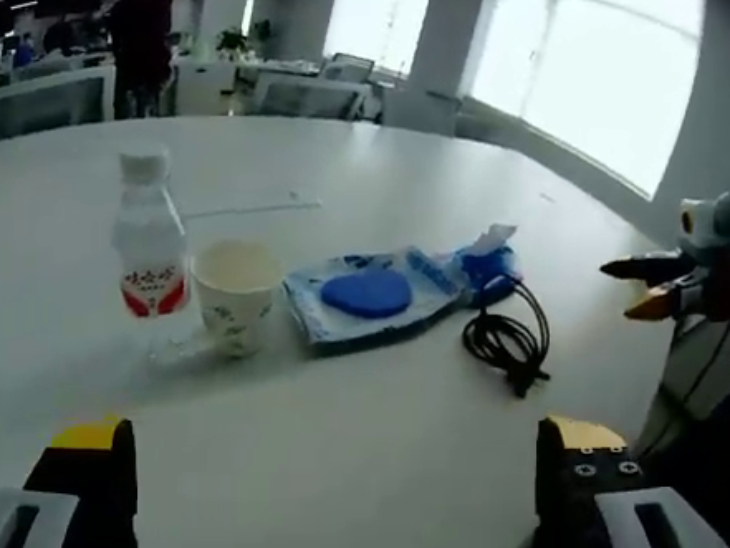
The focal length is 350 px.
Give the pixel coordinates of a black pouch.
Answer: The camera can't see the black pouch from here.
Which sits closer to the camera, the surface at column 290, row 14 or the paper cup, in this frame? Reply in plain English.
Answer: The paper cup, it seems.
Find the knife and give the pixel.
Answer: There isn't a knife in this view.
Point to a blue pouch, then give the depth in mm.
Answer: column 374, row 295, 375 mm
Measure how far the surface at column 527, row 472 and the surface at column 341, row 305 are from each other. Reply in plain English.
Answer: approx 246 mm
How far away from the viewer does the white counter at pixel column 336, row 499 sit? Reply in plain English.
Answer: 212 mm or so.
